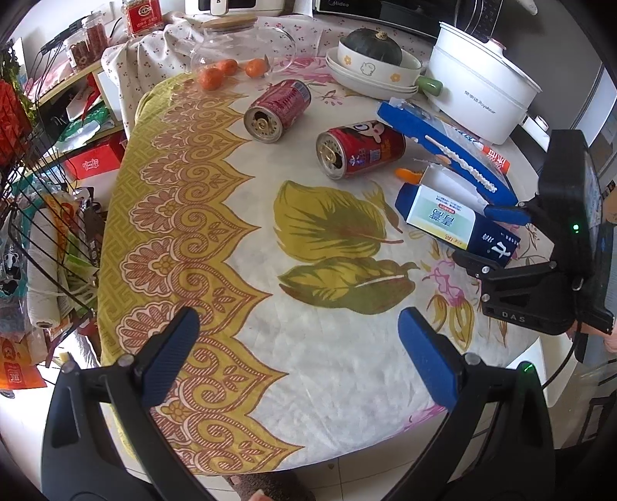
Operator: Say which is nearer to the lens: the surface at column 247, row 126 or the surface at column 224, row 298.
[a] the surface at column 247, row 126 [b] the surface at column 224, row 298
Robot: [b] the surface at column 224, row 298
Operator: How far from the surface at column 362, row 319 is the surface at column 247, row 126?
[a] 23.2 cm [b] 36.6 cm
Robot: [a] 23.2 cm
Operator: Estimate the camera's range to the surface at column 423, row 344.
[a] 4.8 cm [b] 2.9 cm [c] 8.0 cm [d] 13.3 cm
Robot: [c] 8.0 cm
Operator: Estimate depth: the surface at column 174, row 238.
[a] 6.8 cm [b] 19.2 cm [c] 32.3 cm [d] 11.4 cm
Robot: [b] 19.2 cm
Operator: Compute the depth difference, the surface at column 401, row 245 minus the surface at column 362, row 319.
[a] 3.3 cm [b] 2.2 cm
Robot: [a] 3.3 cm
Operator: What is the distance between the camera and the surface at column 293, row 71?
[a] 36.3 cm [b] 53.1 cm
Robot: [a] 36.3 cm
